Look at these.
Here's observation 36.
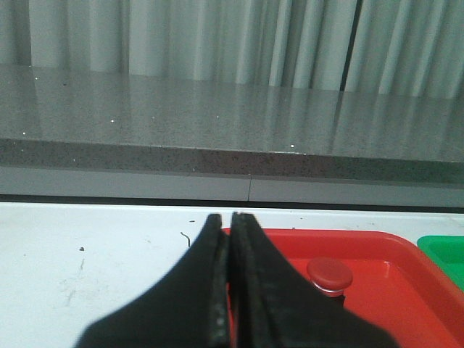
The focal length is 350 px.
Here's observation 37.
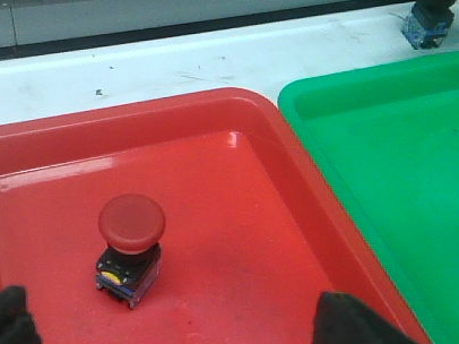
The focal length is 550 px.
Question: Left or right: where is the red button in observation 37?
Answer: left

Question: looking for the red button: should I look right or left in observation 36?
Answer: right

